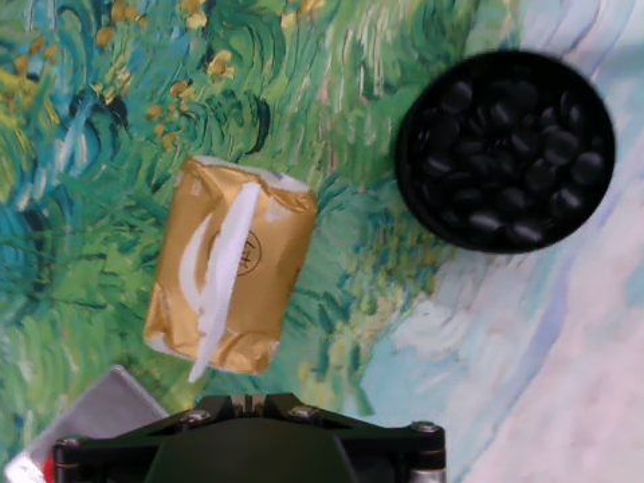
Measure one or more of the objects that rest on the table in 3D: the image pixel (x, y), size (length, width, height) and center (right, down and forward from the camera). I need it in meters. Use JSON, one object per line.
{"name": "gold tissue pack", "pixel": [235, 246], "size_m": [0.137, 0.095, 0.094], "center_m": [-0.064, 0.018, 0.404]}

